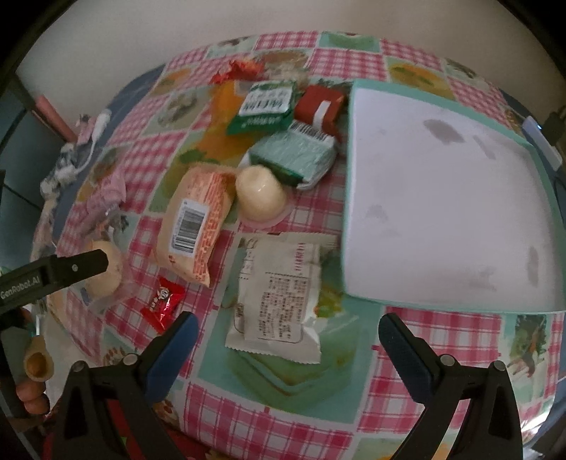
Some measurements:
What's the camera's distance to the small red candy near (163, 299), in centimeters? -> The depth is 14.3 cm.
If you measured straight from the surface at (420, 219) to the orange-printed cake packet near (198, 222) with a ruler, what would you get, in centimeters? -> Best guess: 16.7 cm.
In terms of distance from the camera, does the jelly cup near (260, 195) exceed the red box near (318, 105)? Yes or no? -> no
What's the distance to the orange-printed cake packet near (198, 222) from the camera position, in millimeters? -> It's 143 mm away.
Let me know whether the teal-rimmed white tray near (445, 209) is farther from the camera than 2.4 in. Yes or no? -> yes
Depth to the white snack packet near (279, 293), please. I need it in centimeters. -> Roughly 13.0 cm.
